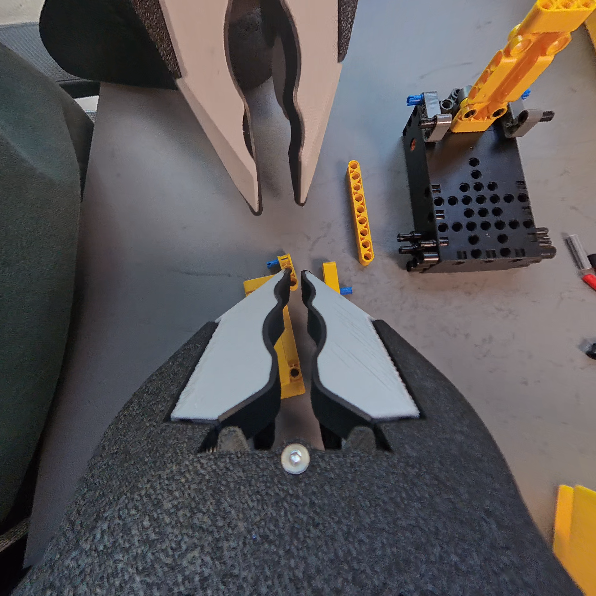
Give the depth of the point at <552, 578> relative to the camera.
Looks like 4.1 cm.

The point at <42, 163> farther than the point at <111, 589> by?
Roughly 10.4 cm.

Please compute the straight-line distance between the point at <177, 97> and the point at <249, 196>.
Looks like 12.6 cm.

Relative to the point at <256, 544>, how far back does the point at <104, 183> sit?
By about 13.5 cm.

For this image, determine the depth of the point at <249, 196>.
The camera is 13.8 cm from the point at <249, 196>.

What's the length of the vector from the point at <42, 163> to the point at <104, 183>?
Straight line: 3.6 cm.

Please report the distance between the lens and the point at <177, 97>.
The depth is 18.8 cm.

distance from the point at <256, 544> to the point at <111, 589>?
About 2.1 cm apart.

